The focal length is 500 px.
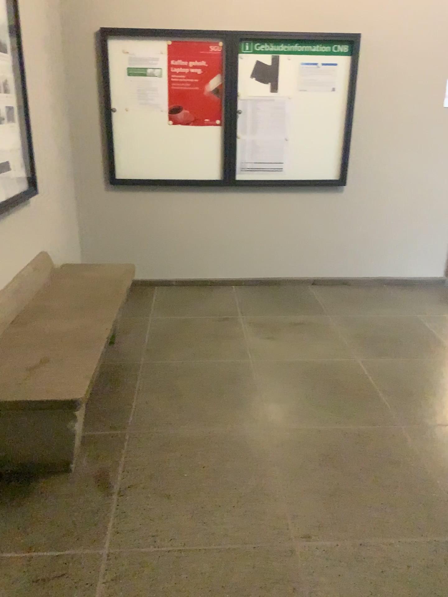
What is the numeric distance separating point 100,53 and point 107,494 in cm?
312

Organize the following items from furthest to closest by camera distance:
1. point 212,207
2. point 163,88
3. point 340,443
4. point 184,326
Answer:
point 212,207 > point 163,88 > point 184,326 > point 340,443

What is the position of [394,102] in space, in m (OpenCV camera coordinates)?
(1.36, -1.51, 3.94)

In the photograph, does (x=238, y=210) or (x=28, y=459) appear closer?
(x=28, y=459)

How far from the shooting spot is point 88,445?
2.29 meters

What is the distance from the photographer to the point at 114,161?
13.0ft

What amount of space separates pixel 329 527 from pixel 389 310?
7.60ft

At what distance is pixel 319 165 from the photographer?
13.4 ft

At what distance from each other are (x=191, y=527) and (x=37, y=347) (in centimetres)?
103

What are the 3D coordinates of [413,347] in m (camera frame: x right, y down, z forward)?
(1.26, 0.37, 3.28)

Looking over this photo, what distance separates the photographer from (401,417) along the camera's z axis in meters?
2.54

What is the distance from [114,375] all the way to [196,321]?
0.91 meters

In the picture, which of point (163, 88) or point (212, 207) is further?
point (212, 207)

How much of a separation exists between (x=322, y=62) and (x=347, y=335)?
210 cm

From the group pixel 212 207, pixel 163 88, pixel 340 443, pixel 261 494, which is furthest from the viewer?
pixel 212 207

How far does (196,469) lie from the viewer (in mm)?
2158

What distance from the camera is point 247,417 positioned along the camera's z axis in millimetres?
2535

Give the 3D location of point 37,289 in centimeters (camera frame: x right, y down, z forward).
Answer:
(-107, -2, 284)

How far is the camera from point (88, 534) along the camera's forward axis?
181 centimetres

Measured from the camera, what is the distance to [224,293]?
13.7 ft

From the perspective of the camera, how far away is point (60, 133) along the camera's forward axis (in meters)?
3.52

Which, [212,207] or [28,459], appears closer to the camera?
[28,459]

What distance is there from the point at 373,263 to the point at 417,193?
69 centimetres
